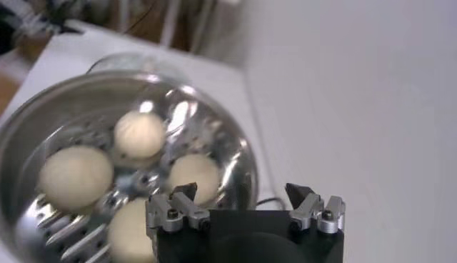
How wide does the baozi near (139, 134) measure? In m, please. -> About 0.072 m.
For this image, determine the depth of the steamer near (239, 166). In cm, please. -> About 35.1 cm.
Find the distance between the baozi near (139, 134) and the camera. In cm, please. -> About 33.7 cm.
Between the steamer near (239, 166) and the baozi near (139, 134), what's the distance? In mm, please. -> About 154 mm.
